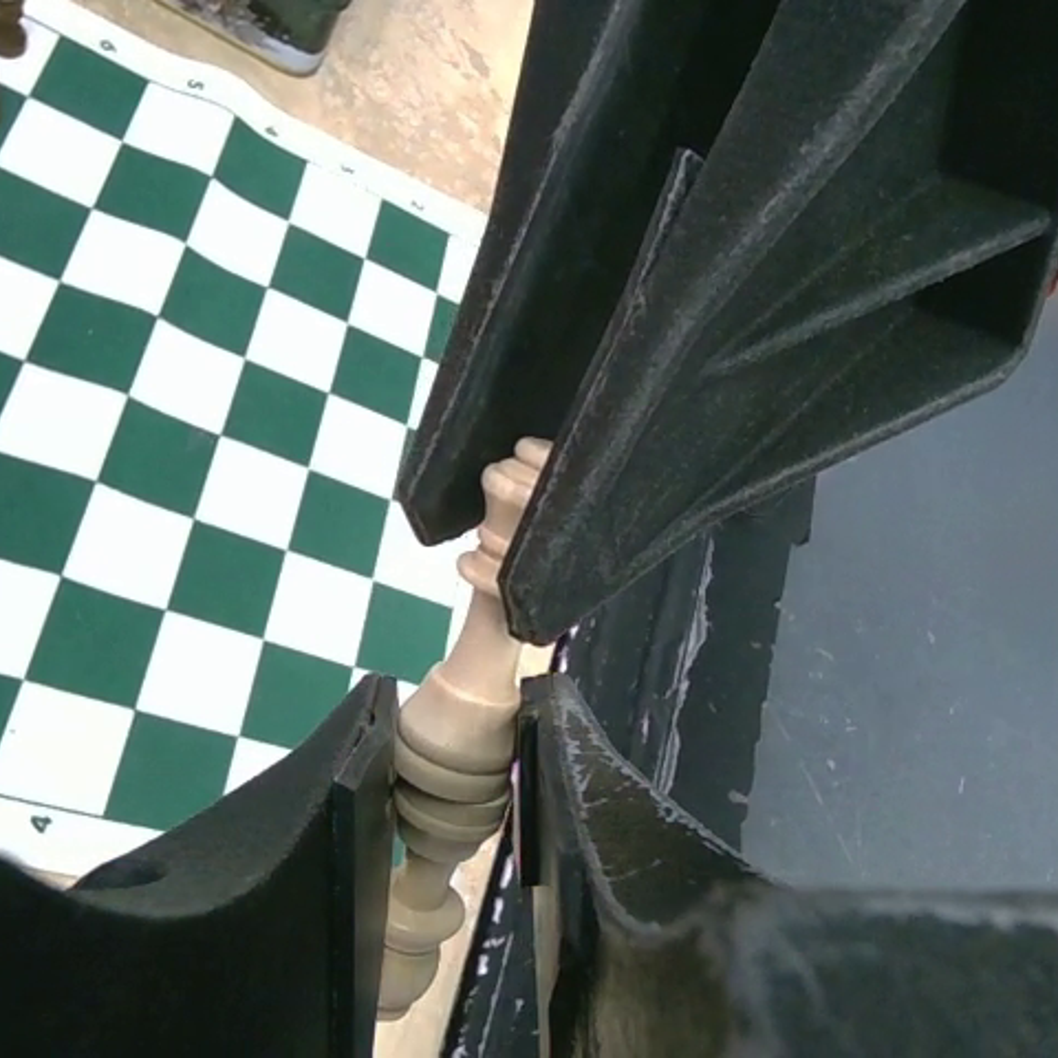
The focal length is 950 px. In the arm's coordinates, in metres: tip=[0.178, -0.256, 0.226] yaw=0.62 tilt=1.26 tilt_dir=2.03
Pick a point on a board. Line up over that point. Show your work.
Board: pixel (84, 574)
Spot straight below the gripper: (205, 822)
Offset right in the picture: about -0.052 m
Offset up in the picture: about 0.080 m
Picture right, in the arm's axes = (cos(yaw), sin(yaw)) = (cos(0.62), sin(0.62)) = (0.814, 0.581)
Picture up, in the arm's axes = (-sin(yaw), cos(yaw)) = (-0.581, 0.814)
Move = offset right * picture right + offset up * picture up = -0.052 * (0.814, 0.581) + 0.080 * (-0.581, 0.814) = (-0.089, 0.035) m
New position = tip + move = (0.178, -0.256) + (-0.089, 0.035) = (0.089, -0.221) m
Distance to move = sqrt((-0.089)^2 + 0.035^2) = 0.096 m
Lined up before moving (within 0.02 m)? 0.096 >= 0.02, so no
